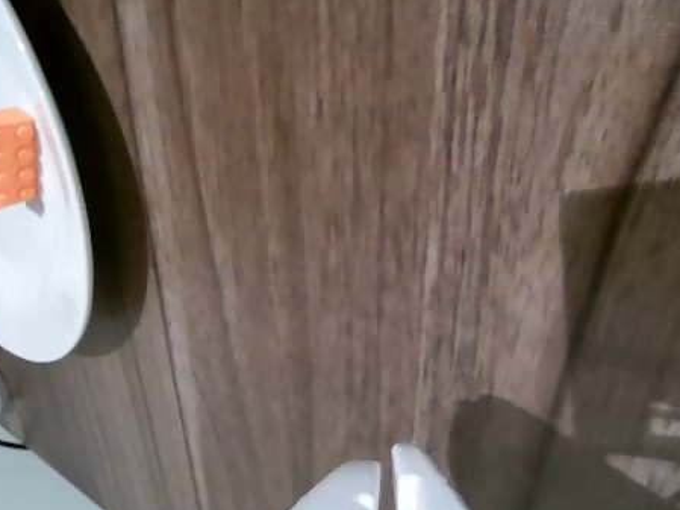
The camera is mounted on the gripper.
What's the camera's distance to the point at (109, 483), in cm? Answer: 31.2
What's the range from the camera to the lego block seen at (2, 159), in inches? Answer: 7.5
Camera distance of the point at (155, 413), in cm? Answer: 24.4
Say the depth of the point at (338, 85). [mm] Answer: 129
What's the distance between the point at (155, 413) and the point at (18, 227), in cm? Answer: 10.6
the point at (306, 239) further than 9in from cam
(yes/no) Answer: no
